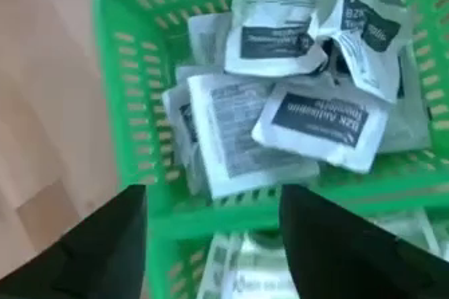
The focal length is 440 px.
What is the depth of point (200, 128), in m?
0.198
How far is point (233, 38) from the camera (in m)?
0.201
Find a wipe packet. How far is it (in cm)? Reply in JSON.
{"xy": [272, 51], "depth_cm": 19.2}
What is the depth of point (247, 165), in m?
0.195
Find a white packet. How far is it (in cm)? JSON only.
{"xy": [323, 124], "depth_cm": 18.3}
